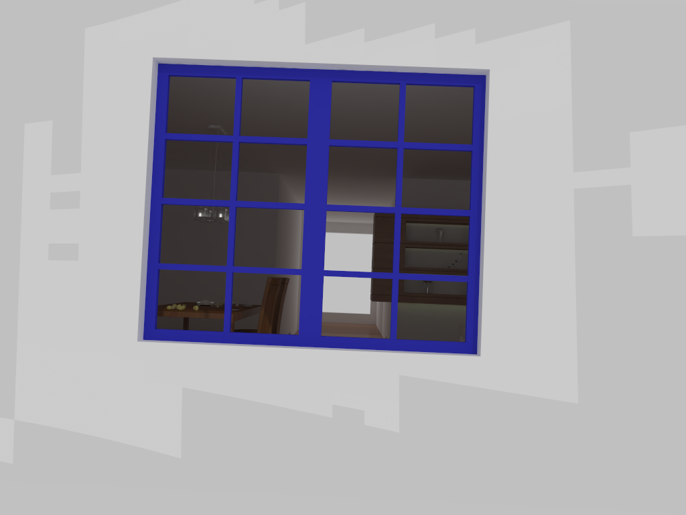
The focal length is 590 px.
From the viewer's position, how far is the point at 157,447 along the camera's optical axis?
2926 mm

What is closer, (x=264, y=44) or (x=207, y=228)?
(x=264, y=44)

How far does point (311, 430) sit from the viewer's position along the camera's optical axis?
9.57 ft

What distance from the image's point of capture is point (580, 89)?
2.96 metres

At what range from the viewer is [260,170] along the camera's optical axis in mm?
8071

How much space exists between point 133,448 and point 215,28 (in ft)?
7.01

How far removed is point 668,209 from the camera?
294 cm

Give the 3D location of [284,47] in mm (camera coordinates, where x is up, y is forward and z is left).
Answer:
(1055, 2995, 295)

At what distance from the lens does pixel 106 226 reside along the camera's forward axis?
2.97 meters

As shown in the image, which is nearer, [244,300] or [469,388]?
[469,388]

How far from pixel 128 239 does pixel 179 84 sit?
6.59 ft

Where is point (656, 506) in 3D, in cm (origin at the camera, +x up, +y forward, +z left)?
(-121, 288, -152)

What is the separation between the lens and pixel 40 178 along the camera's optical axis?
2988 millimetres

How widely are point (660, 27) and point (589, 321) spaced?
59.4 inches

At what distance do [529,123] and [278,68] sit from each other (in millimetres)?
1307

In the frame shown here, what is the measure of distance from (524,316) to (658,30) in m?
1.58

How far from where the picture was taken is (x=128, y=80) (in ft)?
9.85

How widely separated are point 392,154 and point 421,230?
65.7 inches

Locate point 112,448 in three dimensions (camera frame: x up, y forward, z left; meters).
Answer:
(-0.94, 2.93, 1.13)

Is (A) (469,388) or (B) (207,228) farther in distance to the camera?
(B) (207,228)

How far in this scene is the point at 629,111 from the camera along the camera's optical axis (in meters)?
2.96
